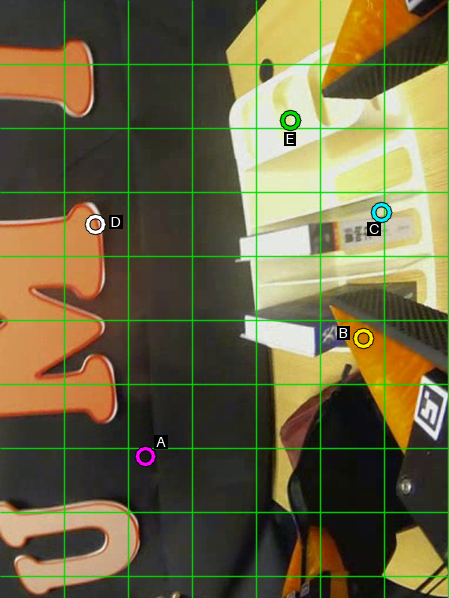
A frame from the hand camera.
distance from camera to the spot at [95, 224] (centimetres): 55
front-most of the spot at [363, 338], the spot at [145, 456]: spot at [363, 338]
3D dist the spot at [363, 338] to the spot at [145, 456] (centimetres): 60
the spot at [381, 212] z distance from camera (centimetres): 48
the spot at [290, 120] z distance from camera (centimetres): 44
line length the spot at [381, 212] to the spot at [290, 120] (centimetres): 20
